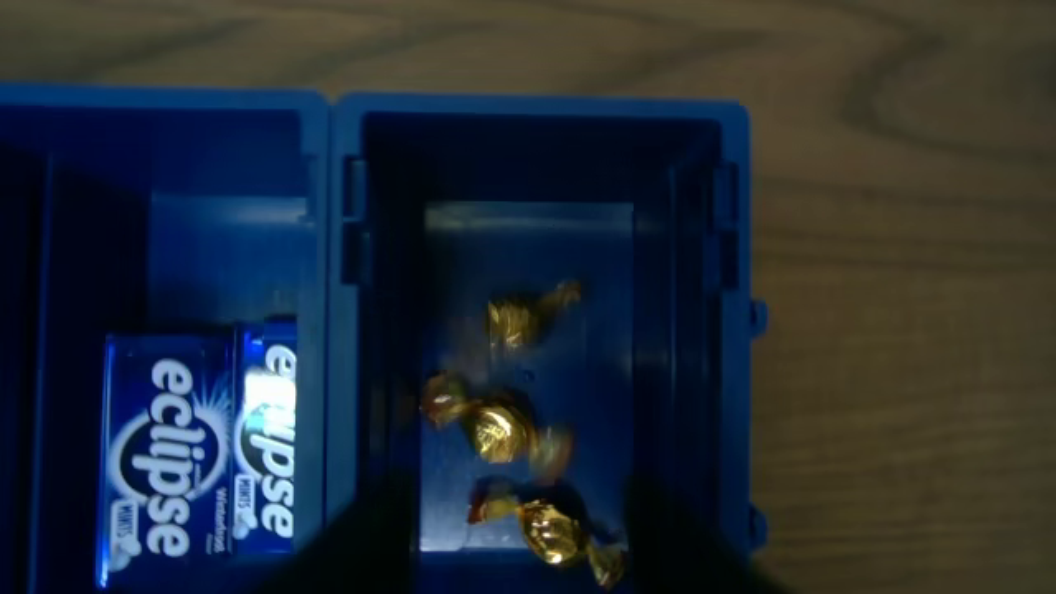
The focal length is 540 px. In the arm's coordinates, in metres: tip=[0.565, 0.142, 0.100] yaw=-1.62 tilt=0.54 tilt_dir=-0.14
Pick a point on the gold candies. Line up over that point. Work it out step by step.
Gold candies: at (499, 431)
Where the gripper would land: (512, 394)
Gap right in the picture ~ -0.004 m
Gap up in the picture ~ -0.012 m
Picture right, in the arm's axes = (cos(yaw), sin(yaw)) = (cos(-1.62), sin(-1.62)) = (-0.049, -0.999)
Picture up, in the arm's axes = (-sin(yaw), cos(yaw)) = (0.999, -0.049)
Move = gap right * picture right + gap up * picture up = -0.004 * (-0.049, -0.999) + (-0.012) * (0.999, -0.049) = (-0.012, 0.005) m
Goal = tip + move = (0.565, 0.142) + (-0.012, 0.005) = (0.553, 0.147) m
Length of the move = sqrt((-0.012)**2 + 0.005**2) = 0.013 m
Lined up already (within 0.02 m)? 0.013 < 0.02, so yes
